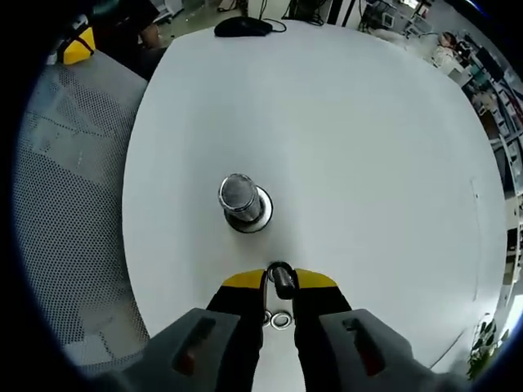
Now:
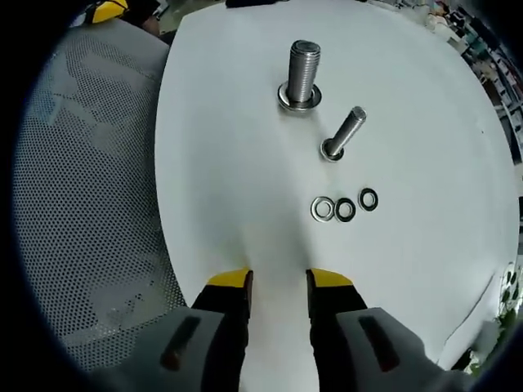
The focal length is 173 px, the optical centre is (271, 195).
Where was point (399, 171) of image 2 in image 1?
[355, 282]
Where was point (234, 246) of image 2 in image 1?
hidden
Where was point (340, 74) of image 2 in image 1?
[316, 157]
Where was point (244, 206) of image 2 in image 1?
[193, 303]
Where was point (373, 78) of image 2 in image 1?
[359, 159]
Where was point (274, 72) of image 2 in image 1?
[236, 153]
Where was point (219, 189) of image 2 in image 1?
[173, 285]
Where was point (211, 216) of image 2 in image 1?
[168, 302]
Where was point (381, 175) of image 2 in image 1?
hidden
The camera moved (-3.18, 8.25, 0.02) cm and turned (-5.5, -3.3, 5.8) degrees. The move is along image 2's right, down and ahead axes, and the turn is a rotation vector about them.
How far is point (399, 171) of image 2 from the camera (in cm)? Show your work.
In image 1: (355, 282)
Lens distortion: too large to triangulate
Estimated depth ~ 13.2 cm
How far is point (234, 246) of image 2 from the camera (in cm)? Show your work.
In image 1: hidden, so can't triangulate
Estimated depth ~ 13.0 cm
